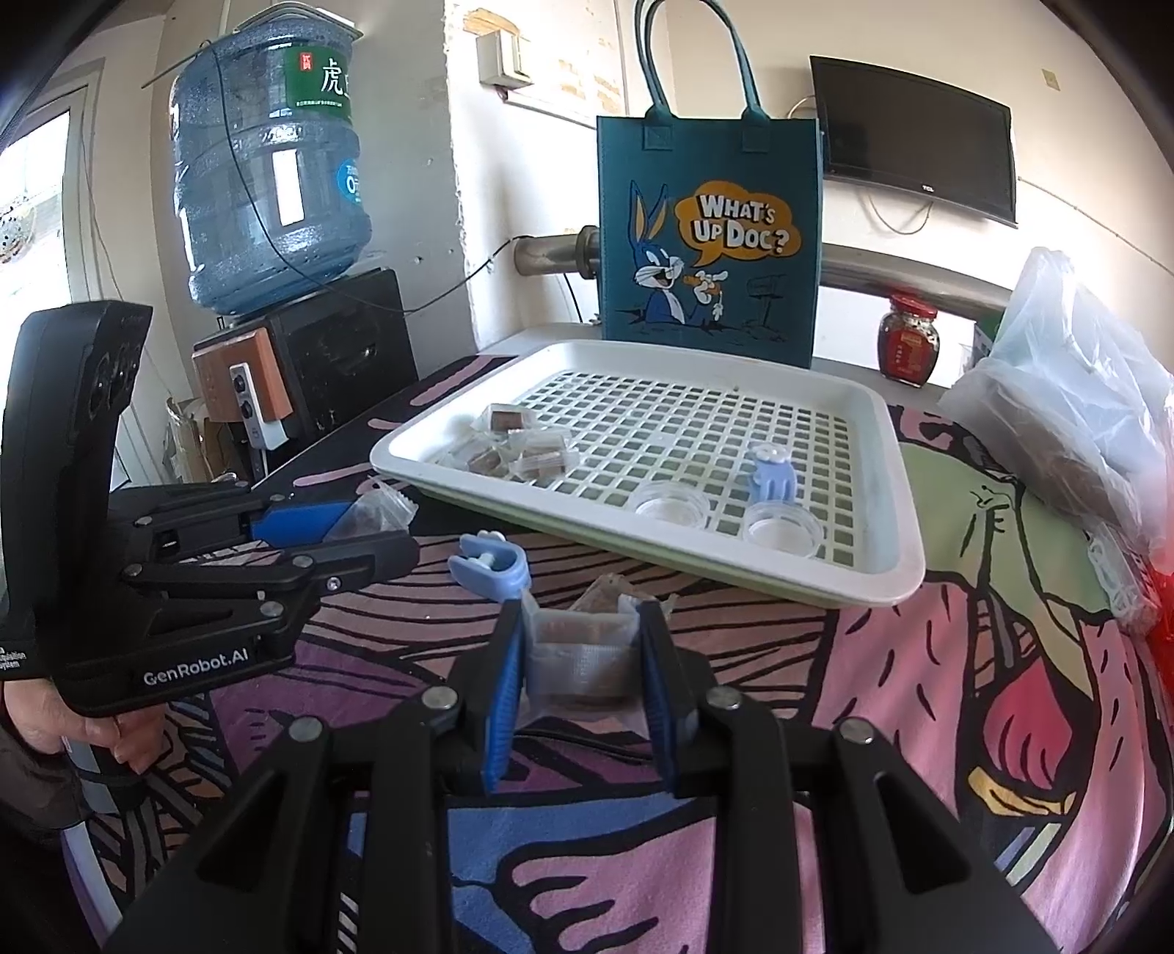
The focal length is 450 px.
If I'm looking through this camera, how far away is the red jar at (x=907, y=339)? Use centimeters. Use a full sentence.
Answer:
From the viewpoint of this photo, the red jar at (x=907, y=339) is 39.6 centimeters away.
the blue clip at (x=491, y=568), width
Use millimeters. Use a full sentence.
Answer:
The blue clip at (x=491, y=568) has a width of 30 millimeters.
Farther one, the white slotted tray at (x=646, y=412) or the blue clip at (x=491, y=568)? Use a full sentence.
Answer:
Of the white slotted tray at (x=646, y=412) and the blue clip at (x=491, y=568), the camera is farther from the white slotted tray.
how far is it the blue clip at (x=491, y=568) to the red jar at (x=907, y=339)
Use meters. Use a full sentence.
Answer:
Measured in 3D, the distance from the blue clip at (x=491, y=568) to the red jar at (x=907, y=339) is 0.505 meters.
